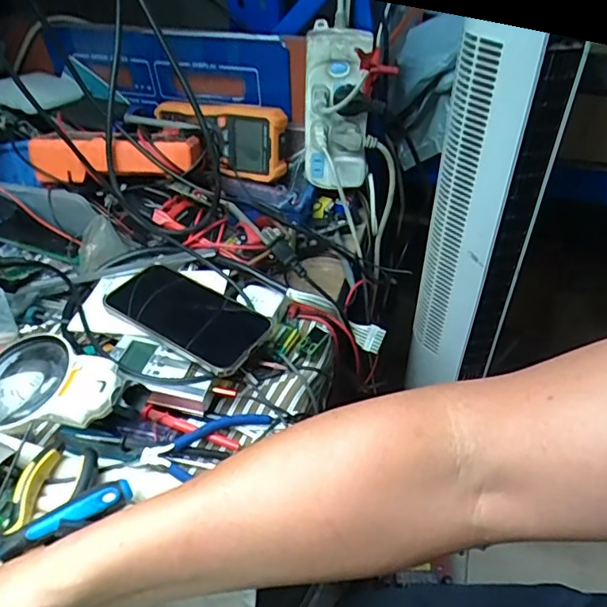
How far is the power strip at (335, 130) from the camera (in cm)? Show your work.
Edges: (341, 28), (332, 190)
Physical size ≈ 19.0 cm
Size in the image = √((341 - 332)² + (190 - 28)²) = 162 px
Focal length ≈ 540 px
Distance = focal length · physical size / size in the image = 540 · 19.0 / 162 = 63.3 cm
